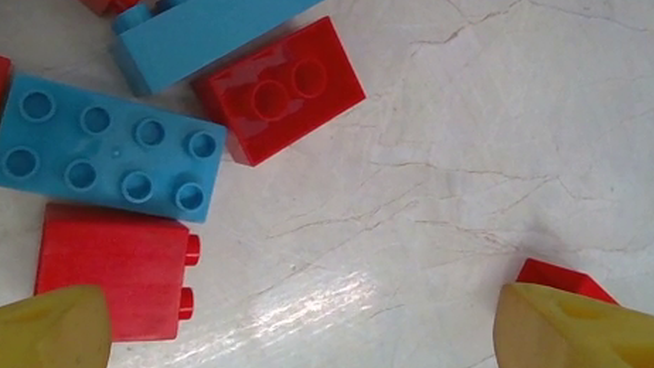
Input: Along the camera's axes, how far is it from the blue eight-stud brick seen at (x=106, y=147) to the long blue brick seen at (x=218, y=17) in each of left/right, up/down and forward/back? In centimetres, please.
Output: 3.2 right, 3.8 up and 0.3 forward
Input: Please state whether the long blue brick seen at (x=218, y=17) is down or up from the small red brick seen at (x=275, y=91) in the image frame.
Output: up
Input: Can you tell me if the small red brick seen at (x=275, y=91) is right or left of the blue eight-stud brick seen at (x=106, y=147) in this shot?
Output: right
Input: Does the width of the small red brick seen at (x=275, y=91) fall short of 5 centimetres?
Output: Yes
